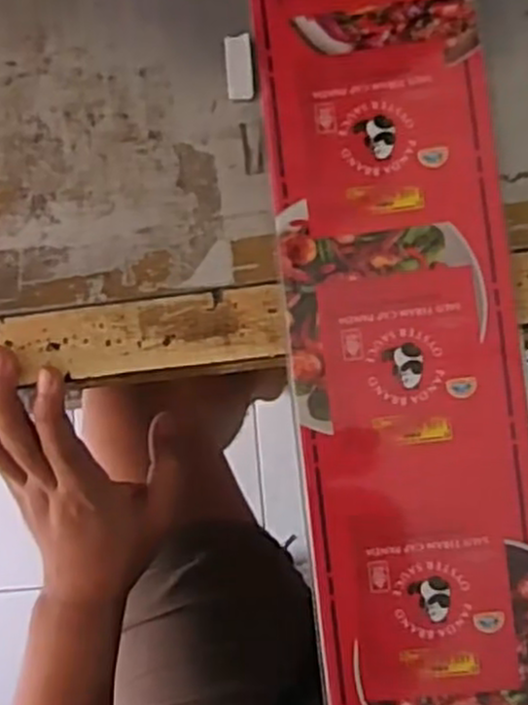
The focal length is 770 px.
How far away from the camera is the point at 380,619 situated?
34.8 centimetres

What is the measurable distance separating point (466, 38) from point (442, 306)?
0.126 meters

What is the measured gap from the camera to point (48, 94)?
0.394 metres

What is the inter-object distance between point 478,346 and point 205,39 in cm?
19.7

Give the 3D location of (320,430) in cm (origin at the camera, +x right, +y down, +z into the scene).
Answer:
(2.6, 3.7, 35.7)

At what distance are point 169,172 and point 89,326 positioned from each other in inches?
3.29

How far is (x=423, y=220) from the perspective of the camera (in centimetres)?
36.9

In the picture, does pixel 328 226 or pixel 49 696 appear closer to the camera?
pixel 328 226

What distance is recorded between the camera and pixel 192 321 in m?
0.376

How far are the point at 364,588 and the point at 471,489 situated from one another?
6.7cm

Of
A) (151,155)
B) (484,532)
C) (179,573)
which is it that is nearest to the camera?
(484,532)

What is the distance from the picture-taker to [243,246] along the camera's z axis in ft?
1.226

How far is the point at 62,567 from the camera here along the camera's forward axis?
0.444 metres

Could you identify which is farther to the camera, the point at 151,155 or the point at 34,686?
the point at 34,686

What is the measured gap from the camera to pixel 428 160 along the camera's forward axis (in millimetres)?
374

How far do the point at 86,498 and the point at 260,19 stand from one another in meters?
0.257

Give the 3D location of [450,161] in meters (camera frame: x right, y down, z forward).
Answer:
(0.087, -0.088, 0.373)

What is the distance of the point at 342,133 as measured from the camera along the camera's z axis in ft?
1.238

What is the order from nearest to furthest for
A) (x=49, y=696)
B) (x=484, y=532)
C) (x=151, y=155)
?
(x=484, y=532), (x=151, y=155), (x=49, y=696)

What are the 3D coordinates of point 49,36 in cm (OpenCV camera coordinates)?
(-10.6, -15.4, 39.8)

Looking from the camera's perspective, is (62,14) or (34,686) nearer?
(62,14)

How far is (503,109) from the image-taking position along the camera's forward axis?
1.239 ft

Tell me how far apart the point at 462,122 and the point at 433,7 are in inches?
2.25
